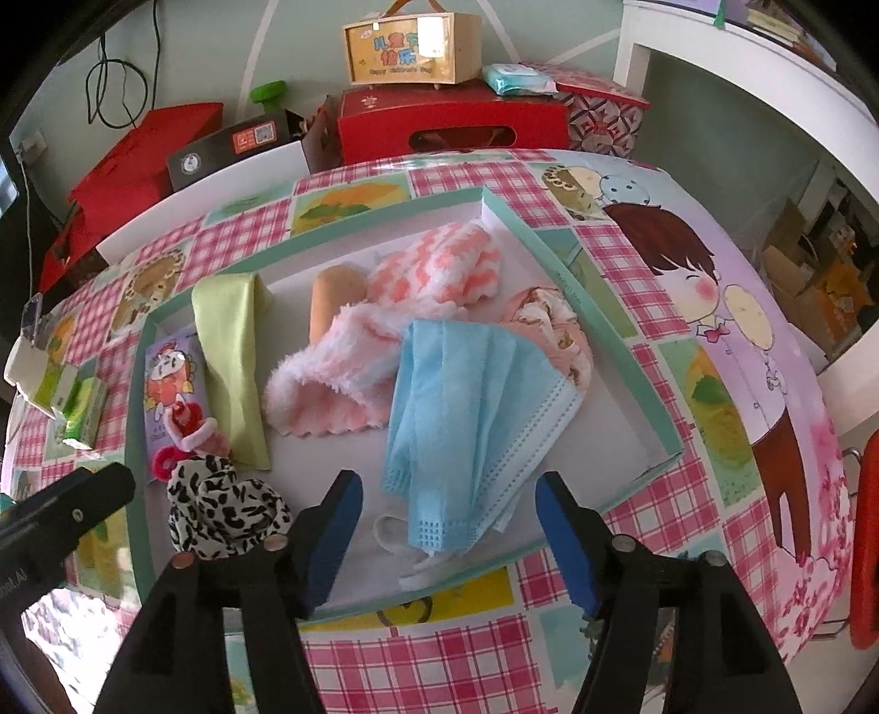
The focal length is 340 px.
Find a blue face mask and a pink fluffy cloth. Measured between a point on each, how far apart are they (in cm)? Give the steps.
Blue face mask: pixel (480, 407), depth ≈ 12.5 cm
Pink fluffy cloth: pixel (337, 385), depth ≈ 13.8 cm
Offset in the image plane ≈ 6.0 cm
Depth offset = 13.8 - 12.5 = 1.3 cm
Straight-line distance = √(offset in the image plane² + depth offset²) = √(6.0² + 1.3²) = 6.1 cm
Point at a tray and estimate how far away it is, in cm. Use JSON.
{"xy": [624, 432], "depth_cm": 16.2}
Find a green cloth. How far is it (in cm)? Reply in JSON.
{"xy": [227, 303], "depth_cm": 15.6}
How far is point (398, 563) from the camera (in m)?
0.138
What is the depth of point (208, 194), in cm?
30.9
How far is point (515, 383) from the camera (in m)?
0.128
